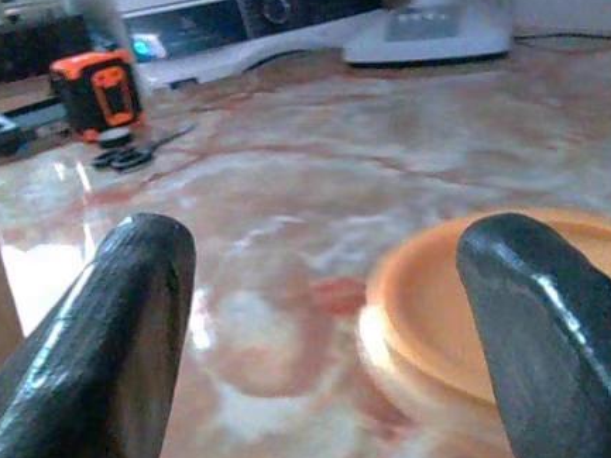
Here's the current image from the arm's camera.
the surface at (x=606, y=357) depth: 2.5 inches
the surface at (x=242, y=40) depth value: 34.7 inches
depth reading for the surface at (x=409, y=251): 10.8 inches
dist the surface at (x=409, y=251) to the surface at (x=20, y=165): 17.2 inches
